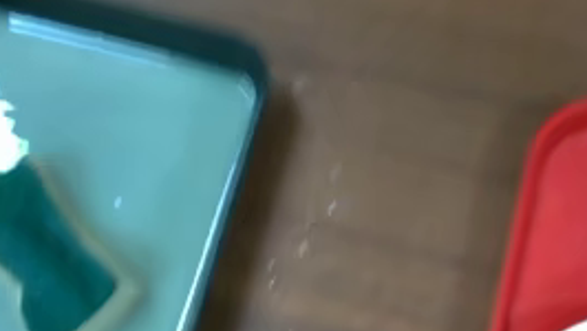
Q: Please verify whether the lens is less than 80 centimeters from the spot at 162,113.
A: Yep
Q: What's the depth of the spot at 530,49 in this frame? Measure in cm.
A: 41.1
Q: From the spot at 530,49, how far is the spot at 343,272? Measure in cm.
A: 17.0
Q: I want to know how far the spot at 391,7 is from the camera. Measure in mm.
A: 418
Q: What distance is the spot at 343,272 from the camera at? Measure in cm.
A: 37.3
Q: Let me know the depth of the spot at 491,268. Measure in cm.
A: 37.5
